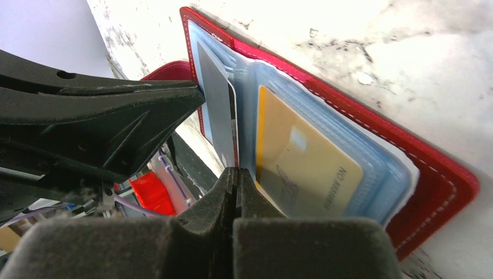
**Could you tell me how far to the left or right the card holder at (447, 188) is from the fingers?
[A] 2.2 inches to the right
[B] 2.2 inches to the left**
A

